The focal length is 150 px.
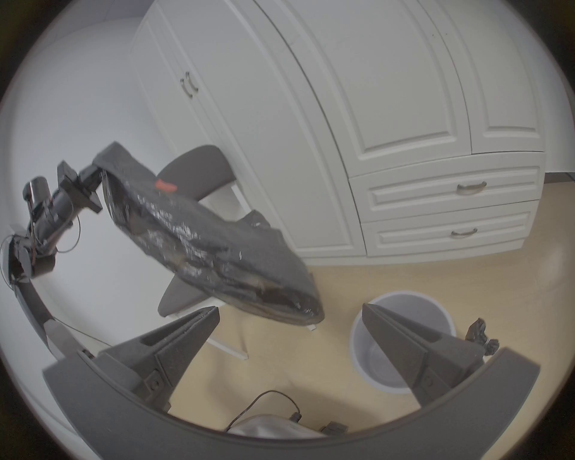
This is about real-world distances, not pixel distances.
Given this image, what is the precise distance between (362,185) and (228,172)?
0.50 metres

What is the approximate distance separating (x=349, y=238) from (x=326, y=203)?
0.19 m

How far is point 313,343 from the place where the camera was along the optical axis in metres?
0.51

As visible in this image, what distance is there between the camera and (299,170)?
0.52 metres

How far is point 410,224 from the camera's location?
0.46m

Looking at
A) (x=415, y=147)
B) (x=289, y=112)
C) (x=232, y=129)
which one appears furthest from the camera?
(x=232, y=129)

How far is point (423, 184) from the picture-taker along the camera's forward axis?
0.36 m

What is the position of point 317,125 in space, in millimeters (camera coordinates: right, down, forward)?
(88, -307, 393)

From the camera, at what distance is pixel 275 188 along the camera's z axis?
0.60 m

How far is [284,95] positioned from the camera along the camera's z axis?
365 millimetres

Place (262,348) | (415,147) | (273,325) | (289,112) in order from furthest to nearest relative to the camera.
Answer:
1. (273,325)
2. (262,348)
3. (289,112)
4. (415,147)

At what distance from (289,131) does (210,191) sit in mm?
389

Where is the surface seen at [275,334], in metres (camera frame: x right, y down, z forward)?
(-0.054, 0.461, 0.606)

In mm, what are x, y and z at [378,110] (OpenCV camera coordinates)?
(238, -311, 304)

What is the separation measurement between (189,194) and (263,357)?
0.75 metres

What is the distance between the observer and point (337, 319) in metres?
0.55

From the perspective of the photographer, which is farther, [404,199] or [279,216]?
[279,216]

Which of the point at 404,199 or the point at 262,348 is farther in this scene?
the point at 262,348

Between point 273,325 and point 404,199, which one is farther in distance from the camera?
point 273,325

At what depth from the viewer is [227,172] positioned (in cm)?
58.1

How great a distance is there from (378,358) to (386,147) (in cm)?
64.5

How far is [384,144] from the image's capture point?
0.35 metres

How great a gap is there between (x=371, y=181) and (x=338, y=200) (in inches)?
5.23
